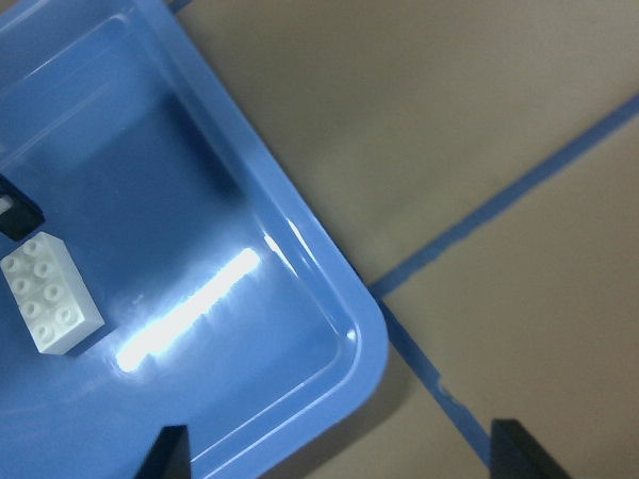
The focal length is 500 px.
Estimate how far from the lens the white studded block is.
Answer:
The white studded block appears at a camera distance of 29.7 centimeters.
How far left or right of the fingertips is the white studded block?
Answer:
The lateral shift required before the jaws line up with the white studded block is 15.8 centimeters to the left.
